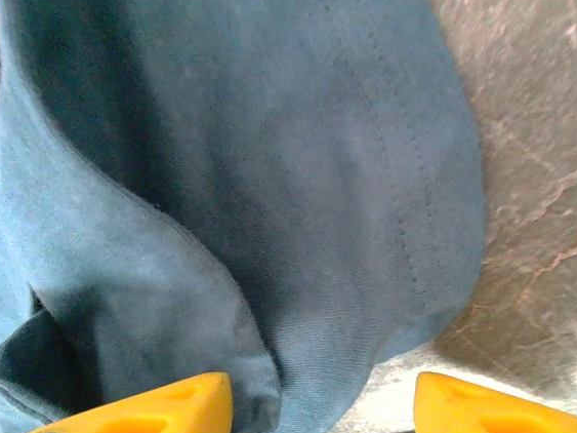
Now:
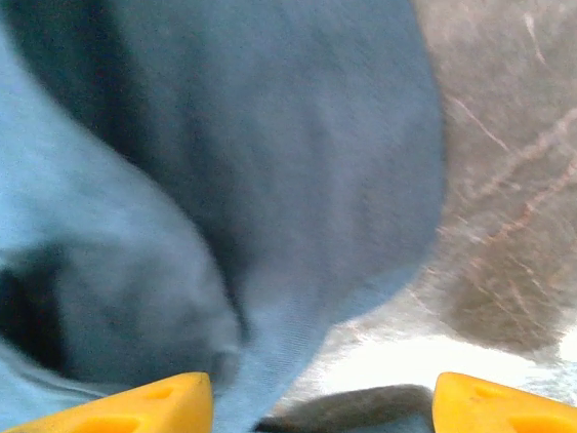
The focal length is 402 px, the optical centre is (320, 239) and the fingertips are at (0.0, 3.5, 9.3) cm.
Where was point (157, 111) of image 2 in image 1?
[186, 154]
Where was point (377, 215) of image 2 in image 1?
[415, 250]
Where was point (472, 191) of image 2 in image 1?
[519, 218]
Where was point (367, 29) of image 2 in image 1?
[393, 55]
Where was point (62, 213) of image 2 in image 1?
[94, 260]
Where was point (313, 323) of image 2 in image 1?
[351, 364]
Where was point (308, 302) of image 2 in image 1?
[346, 341]
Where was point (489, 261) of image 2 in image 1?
[541, 293]
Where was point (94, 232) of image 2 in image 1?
[127, 275]
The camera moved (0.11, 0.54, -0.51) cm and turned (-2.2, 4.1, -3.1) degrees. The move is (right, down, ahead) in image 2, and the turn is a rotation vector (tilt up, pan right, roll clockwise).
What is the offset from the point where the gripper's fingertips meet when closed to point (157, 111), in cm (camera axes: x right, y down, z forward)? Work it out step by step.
Same point in image 1: (186, 154)
Lens distortion: small
Corrected for the turn = (186, 154) rotated by (2.2, -4.1, 3.1) degrees = (157, 127)
Parallax in y = 127 - 111 = 16 px
Pixels from centre = 127 - 239 = -112 px
Depth = (focal length * move down - pixels from centre * move ahead) / parallax = (402 * 0.54 - (-112) * (-0.51)) / 16 = (217.08 - 57.12) / 16 = 159.96 / 16 = 10.0 cm
Right of the camera = (x - centre x) * depth / focal length = (157 - 320) * 10.0 / 402 = -4.1 cm
Down from the camera = (y - centre y) * depth / focal length = (111 - 239) * 10.0 / 402 = -3.2 cm
Offset = (right, down, depth) - fingertips = (-4.1, -3.2, 10.0) - (0.0, 3.5, 9.3) = (-4.1, -6.7, 0.7) cm
If I closed now, would that point be between the fingertips? no
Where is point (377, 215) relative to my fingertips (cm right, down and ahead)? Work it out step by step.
Same point in image 1: (415, 250)
Lens distortion: small
Corrected for the turn = (415, 250) rotated by (2.2, -4.1, 3.1) degrees = (385, 239)
Parallax in y = 239 - 215 = 24 px
Pixels from centre = 239 - 239 = 0 px
Depth = (focal length * move down - pixels from centre * move ahead) / parallax = (402 * 0.54 - 0 * (-0.51)) / 24 = (217.08 - 0) / 24 = 217.08 / 24 = 9.0 cm
Right of the camera = (x - centre x) * depth / focal length = (377 - 320) * 9.0 / 402 = 1.3 cm
Down from the camera = (y - centre y) * depth / focal length = (215 - 239) * 9.0 / 402 = -0.5 cm
Offset = (right, down, depth) - fingertips = (1.3, -0.5, 9.0) - (0.0, 3.5, 9.3) = (1.3, -4.0, -0.3) cm
If I closed now, would that point be between the fingertips? no
